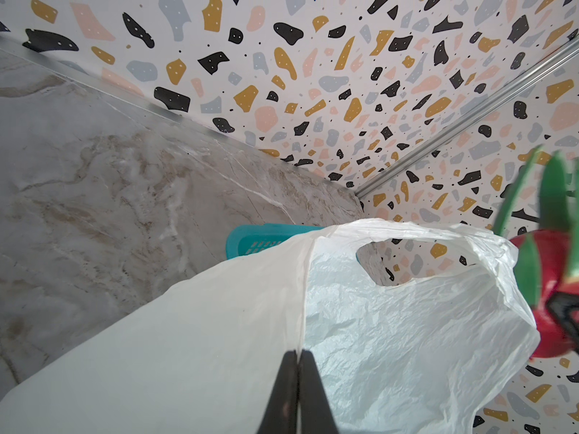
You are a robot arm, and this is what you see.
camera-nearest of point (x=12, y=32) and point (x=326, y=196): point (x=12, y=32)
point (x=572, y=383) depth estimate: 20.3 in
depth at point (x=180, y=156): 15.9 in
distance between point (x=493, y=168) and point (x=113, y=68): 34.2 in
